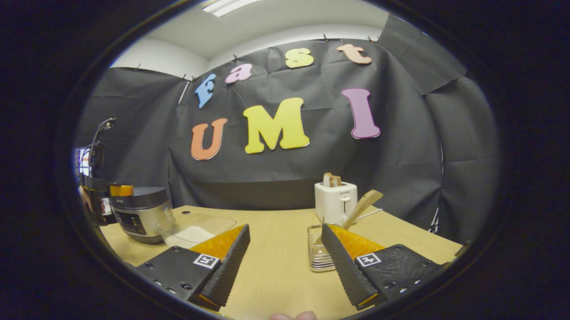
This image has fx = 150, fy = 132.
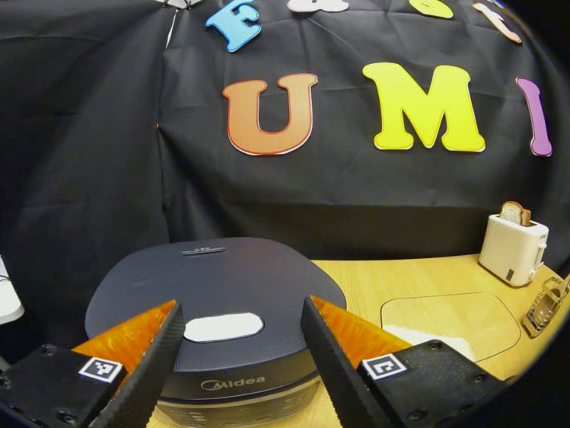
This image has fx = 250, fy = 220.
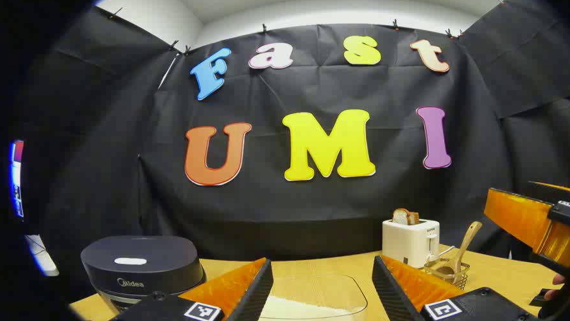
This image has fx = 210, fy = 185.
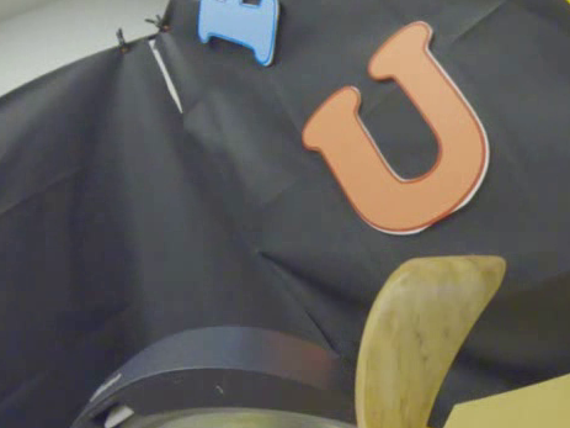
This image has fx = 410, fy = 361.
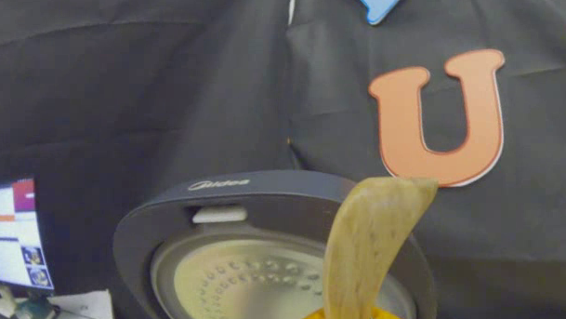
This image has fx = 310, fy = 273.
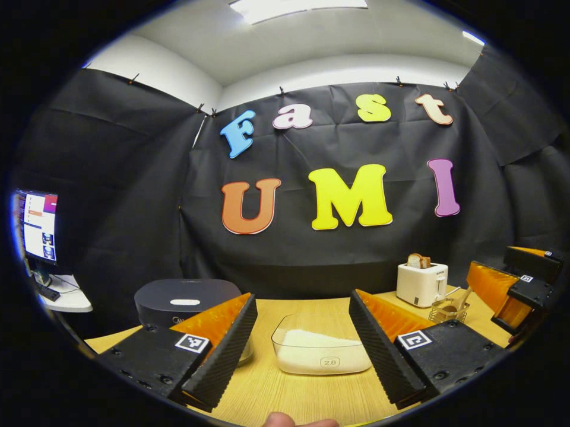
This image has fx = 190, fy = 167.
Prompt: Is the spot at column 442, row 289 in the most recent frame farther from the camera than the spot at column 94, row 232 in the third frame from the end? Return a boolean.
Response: False

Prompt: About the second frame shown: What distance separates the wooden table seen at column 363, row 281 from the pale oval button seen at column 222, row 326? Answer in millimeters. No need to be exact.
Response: 474mm.

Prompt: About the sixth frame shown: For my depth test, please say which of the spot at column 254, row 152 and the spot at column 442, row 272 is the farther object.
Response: The spot at column 254, row 152.

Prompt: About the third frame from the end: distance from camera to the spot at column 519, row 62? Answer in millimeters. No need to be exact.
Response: 436mm.

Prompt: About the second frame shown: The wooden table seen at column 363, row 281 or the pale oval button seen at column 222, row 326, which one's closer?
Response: The pale oval button.

